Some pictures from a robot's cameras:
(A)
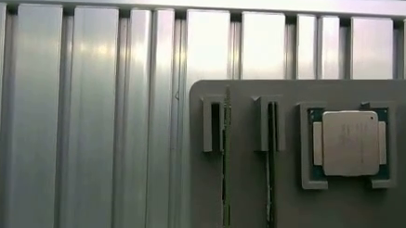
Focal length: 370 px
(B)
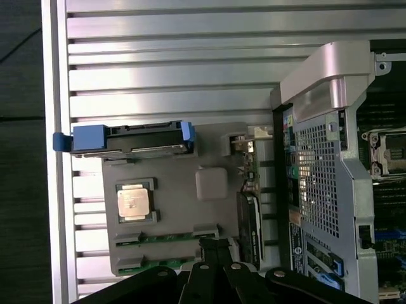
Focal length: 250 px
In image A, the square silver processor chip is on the right.
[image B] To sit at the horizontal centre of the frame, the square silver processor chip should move right.
